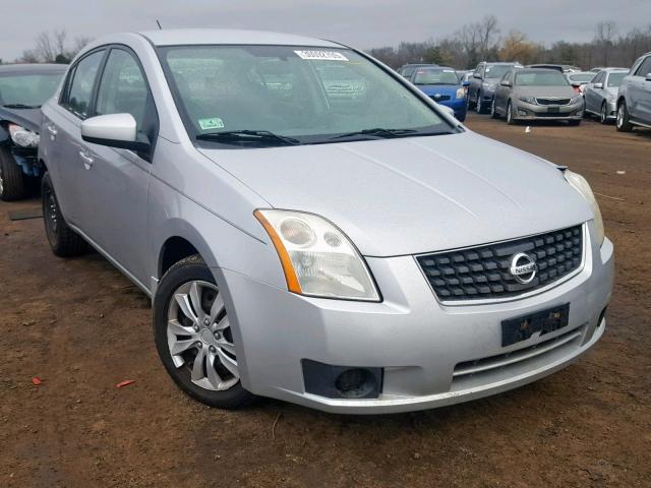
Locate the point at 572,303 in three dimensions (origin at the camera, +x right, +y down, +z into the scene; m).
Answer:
(0.97, 0.23, 2.67)

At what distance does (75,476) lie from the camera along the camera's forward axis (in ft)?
8.27

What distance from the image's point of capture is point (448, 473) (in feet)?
8.24

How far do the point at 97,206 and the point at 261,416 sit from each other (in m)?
1.77

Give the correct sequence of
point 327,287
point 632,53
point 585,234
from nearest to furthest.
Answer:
point 327,287, point 585,234, point 632,53

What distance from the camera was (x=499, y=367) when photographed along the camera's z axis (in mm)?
2572

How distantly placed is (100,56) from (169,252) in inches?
72.8

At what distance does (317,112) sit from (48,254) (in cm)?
306

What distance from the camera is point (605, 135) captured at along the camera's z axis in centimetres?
1470

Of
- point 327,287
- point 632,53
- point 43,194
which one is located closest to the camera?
point 327,287

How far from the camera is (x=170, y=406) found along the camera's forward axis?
3.01 meters

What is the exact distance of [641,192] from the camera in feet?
26.0

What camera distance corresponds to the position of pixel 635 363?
340 cm

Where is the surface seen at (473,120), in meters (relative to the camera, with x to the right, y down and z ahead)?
(4.40, -3.67, 20.12)

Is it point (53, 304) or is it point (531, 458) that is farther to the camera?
point (53, 304)

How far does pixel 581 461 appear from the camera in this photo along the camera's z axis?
258 centimetres

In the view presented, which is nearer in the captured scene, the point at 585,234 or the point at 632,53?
the point at 585,234

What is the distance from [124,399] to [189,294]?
609 millimetres

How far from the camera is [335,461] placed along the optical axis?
8.52ft

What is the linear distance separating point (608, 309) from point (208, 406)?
2.56 metres

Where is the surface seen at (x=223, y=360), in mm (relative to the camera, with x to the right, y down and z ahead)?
(-424, 482, 2807)

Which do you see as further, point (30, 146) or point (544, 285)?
point (30, 146)

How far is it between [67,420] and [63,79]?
298 centimetres
